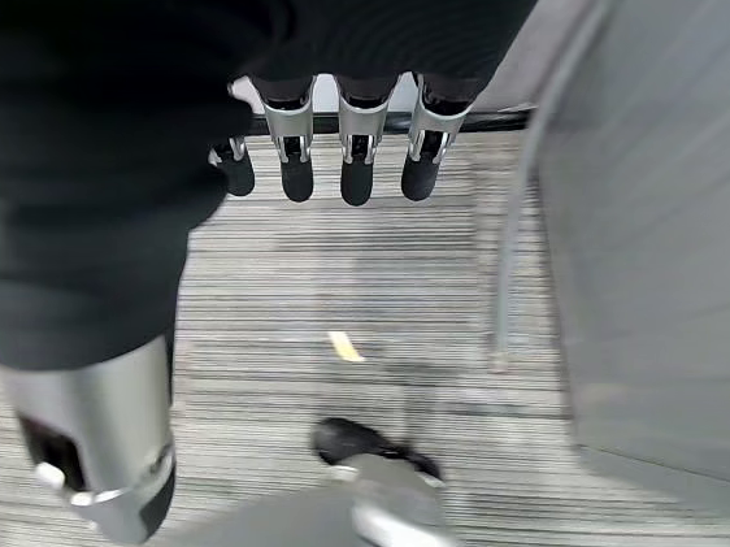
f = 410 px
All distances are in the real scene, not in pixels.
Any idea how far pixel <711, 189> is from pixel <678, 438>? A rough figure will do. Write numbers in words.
twenty-one centimetres
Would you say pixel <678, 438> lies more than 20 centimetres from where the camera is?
yes
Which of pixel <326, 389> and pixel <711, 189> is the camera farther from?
pixel <326, 389>
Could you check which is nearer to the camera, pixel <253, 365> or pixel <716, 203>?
pixel <716, 203>
